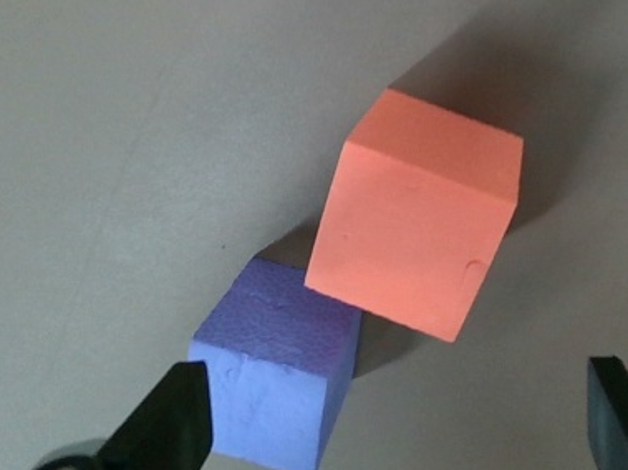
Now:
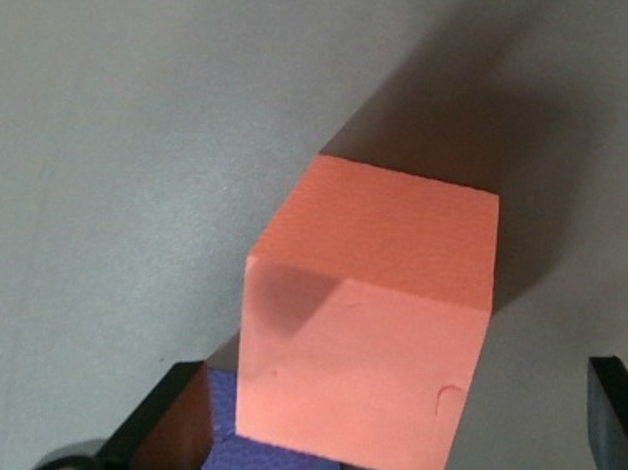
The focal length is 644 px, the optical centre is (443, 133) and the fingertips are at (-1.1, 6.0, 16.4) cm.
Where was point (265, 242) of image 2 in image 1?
[355, 135]
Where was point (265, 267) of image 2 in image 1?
[354, 151]
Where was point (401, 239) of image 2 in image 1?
[451, 151]
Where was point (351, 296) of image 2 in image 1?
[415, 181]
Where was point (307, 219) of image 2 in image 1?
[383, 127]
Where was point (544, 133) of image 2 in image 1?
[564, 93]
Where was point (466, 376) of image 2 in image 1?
[489, 255]
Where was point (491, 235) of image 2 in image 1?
[517, 161]
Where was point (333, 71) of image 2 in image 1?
[409, 24]
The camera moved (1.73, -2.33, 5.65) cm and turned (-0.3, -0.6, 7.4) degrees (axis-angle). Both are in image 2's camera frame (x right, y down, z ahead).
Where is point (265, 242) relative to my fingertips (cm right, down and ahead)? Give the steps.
Same point in image 1: (355, 135)
Lens distortion: small
With the camera's turn undone = (355, 135) rotated by (0.3, 0.6, -7.4) degrees = (363, 143)
Disparity in y = 143 - 242 = -99 px
Pixels from centre = 143 - 133 = 10 px
Depth = (focal length × move down - pixels from centre × move ahead) / disparity = (644 × (-2.33) - 10 × 5.65) / (-99) = (-1500.52 - 56.5) / (-99) = -1557.02 / (-99) = 15.7 cm
Right of the camera = (x - centre x) × depth / focal length = (265 - 443) × 15.7 / 644 = -4.3 cm
Down from the camera = (y - centre y) × depth / focal length = (242 - 133) × 15.7 / 644 = 2.7 cm
From the fingertips = (right, down, depth) - fingertips = (-4.3, 2.7, 15.7) - (-1.1, 6.0, 16.4) = (-3.2, -3.3, -0.7) cm
Would the fingertips close on that exact spot? no
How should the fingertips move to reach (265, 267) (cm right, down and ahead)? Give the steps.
Same point in image 1: (354, 151)
Lens distortion: small
With the camera's turn undone = (354, 151) rotated by (0.3, 0.6, -7.4) degrees = (364, 158)
Disparity in y = 158 - 267 = -109 px
Pixels from centre = 158 - 133 = 25 px
Depth = (focal length × move down - pixels from centre × move ahead) / disparity = (644 × (-2.33) - 25 × 5.65) / (-109) = (-1500.52 - 141.25) / (-109) = -1641.77 / (-109) = 15.1 cm
Right of the camera = (x - centre x) × depth / focal length = (265 - 443) × 15.1 / 644 = -4.2 cm
Down from the camera = (y - centre y) × depth / focal length = (267 - 133) × 15.1 / 644 = 3.1 cm
From the fingertips = (right, down, depth) - fingertips = (-4.2, 3.1, 15.1) - (-1.1, 6.0, 16.4) = (-3.1, -2.9, -1.3) cm
Would the fingertips close on that exact spot? no
